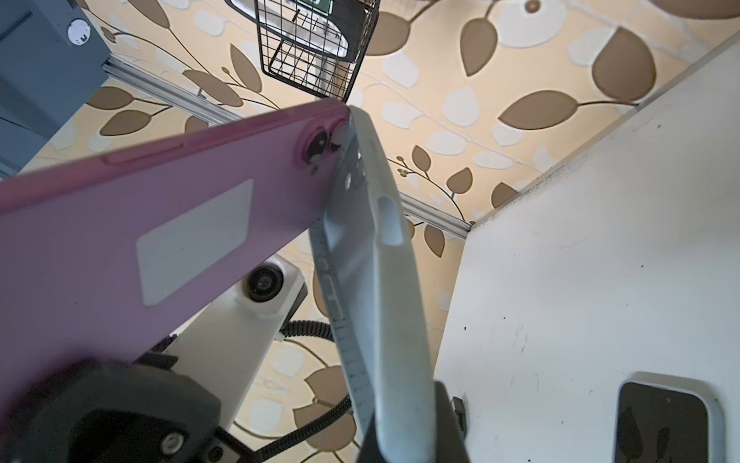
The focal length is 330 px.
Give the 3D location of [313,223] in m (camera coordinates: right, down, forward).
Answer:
(-0.029, -0.004, 0.186)

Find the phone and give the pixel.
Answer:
(110, 245)

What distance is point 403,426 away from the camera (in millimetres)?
66

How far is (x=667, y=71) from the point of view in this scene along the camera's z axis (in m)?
0.342

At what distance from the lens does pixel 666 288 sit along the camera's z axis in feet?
0.844

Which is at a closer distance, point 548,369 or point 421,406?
point 421,406

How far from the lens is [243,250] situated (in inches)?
5.67

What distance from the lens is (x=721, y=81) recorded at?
0.266 metres

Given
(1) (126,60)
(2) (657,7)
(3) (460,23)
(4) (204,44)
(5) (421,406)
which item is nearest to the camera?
(5) (421,406)

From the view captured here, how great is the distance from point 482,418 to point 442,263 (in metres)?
0.433

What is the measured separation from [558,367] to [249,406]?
60.5 centimetres

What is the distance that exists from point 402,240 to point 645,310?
1.009ft

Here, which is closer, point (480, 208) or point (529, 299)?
point (529, 299)

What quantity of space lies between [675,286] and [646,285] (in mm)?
28

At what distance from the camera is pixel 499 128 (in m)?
0.527

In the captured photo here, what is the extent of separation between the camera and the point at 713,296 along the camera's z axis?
0.219 meters

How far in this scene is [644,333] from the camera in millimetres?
265

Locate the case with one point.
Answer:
[372, 287]

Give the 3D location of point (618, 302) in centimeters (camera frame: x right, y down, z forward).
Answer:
(25.0, 6.7, 30.1)
